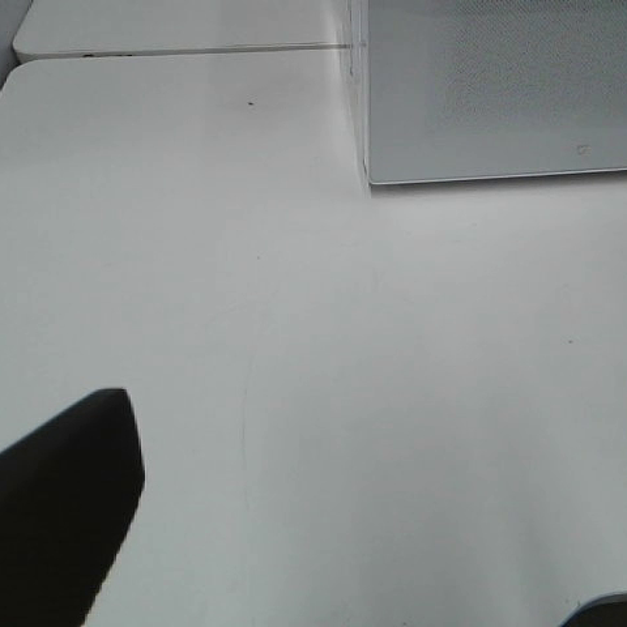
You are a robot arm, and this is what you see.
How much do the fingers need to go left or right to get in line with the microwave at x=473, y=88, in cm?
It's 6.7cm to the right.
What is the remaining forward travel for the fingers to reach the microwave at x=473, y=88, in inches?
15.7in forward.
